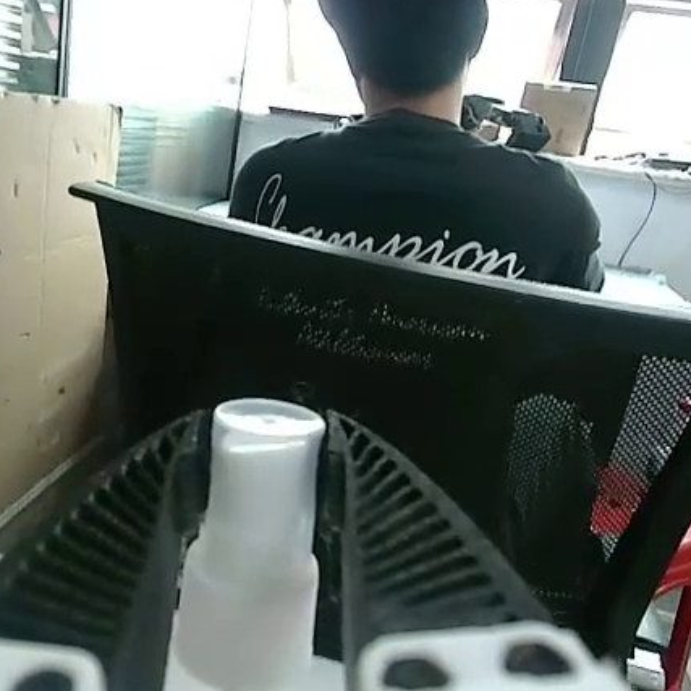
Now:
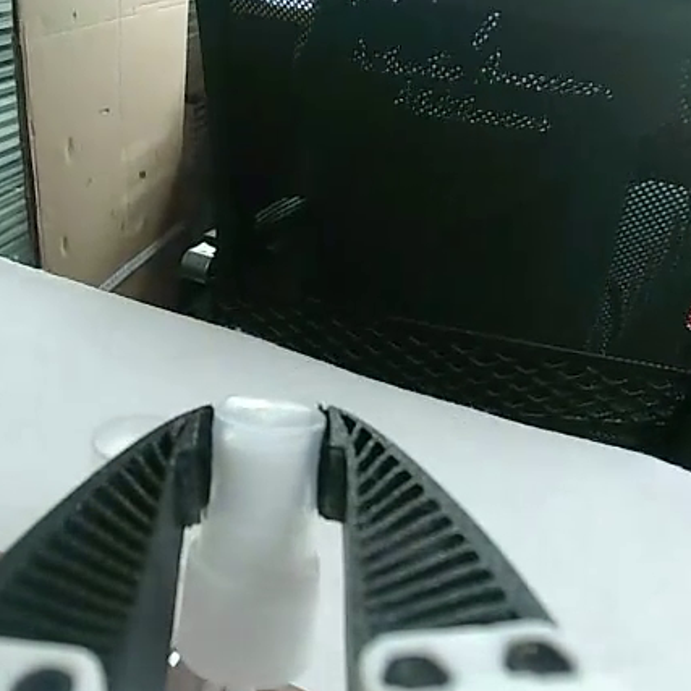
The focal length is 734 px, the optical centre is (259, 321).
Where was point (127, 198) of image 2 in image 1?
[44, 414]
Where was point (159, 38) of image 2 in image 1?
[81, 265]
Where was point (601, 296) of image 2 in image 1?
[504, 510]
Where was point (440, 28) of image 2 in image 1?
[333, 279]
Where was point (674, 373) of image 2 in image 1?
[582, 581]
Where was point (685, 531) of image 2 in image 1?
out of view
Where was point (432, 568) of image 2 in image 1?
on the gripper
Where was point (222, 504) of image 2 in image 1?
moved
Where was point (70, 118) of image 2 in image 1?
out of view
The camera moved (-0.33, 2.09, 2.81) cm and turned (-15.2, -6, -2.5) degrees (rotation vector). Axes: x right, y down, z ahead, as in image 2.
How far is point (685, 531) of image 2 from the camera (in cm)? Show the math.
In image 1: out of view, so can't triangulate
Depth by eye: about 32.8 cm
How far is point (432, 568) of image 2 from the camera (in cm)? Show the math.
In image 1: it moves with the camera, so can't triangulate
Depth by eye: about 9.3 cm
